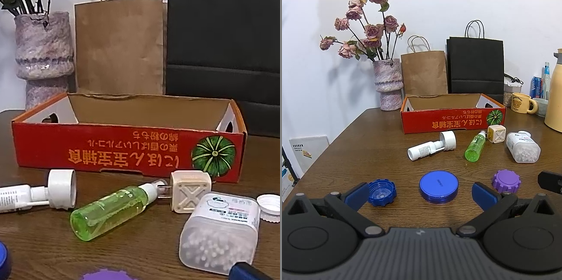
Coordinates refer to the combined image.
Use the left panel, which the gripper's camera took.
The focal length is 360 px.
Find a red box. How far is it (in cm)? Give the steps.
Pixel: (130, 149)
Opposite edges: (11, 125), (246, 143)
Size in pixels = √((246 − 11)² + (143 − 125)²) = 236 px
True size ≈ 32.9 cm
Depth = focal length × true size ÷ size in pixels = 360 × 32.9 ÷ 236 = 50.2 cm
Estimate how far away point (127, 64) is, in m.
0.739
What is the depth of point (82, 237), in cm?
35.3
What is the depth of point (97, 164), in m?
0.505
